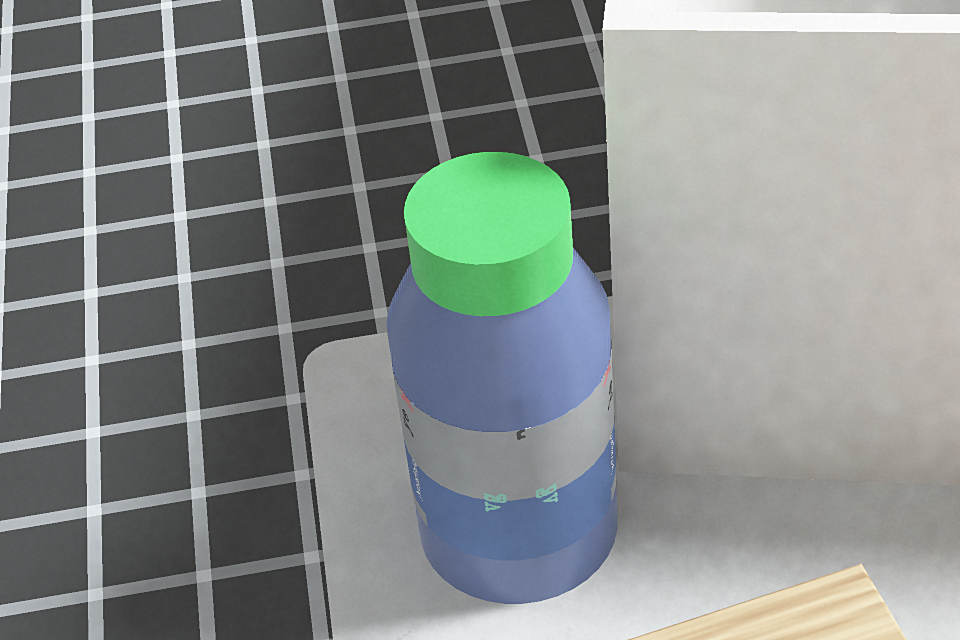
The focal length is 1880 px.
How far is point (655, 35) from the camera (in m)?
0.325
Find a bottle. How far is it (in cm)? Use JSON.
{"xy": [504, 382], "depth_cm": 34.2}
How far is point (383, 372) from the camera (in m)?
0.437
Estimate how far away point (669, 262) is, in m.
0.364
